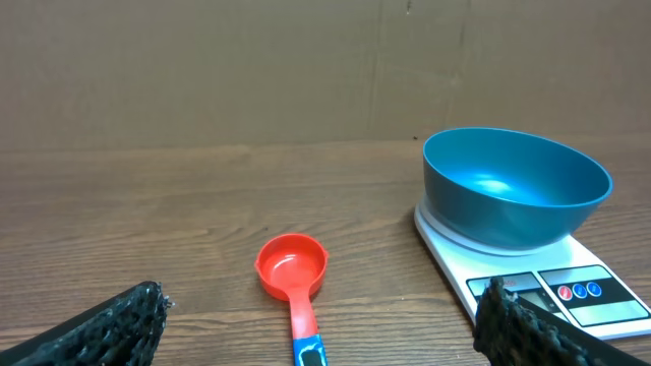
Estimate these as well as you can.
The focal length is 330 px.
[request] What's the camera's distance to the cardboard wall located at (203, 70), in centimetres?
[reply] Its depth is about 53 centimetres.
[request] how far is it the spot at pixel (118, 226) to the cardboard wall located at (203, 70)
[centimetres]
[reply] Looks like 28 centimetres.
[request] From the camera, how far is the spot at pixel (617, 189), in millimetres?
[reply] Depth: 480 millimetres.
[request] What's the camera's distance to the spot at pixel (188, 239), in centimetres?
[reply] The spot at pixel (188, 239) sits about 37 centimetres away.
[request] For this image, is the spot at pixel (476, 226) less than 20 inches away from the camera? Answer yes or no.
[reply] yes
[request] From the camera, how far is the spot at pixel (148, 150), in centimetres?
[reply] 58 centimetres, roughly.
